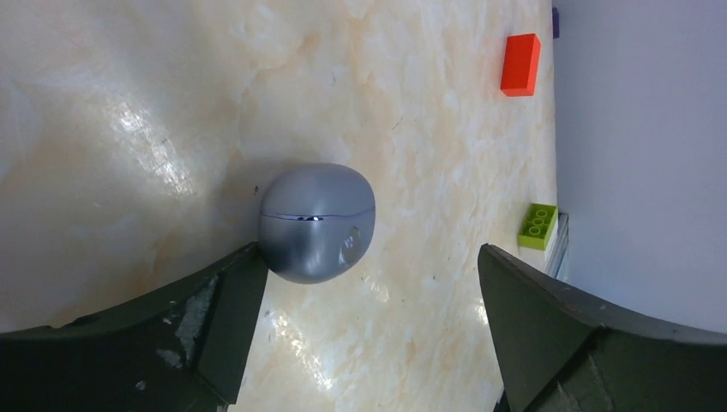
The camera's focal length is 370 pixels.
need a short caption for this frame Gripper fingers over a rounded grey case on a marbled surface, with toy bricks near the edge.
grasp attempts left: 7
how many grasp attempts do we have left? There are 7 grasp attempts left.
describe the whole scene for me A smooth, rounded grey case sits on a glossy cream marble-patterned surface, between two dark gripper fingers. A red block and a green toy brick are off to the right, near the edge of the surface. Beyond that edge is a plain grey area.
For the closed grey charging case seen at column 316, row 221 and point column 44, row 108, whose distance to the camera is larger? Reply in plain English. It would be the closed grey charging case seen at column 316, row 221.
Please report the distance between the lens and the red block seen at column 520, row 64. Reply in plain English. 340mm from the camera.
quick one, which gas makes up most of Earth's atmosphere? Nitrogen makes up most of it, at about 78 percent.
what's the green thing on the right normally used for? It's a toy building brick, used for snapping together with others to build things.
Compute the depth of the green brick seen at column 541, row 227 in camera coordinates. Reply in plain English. Maybe 463mm.
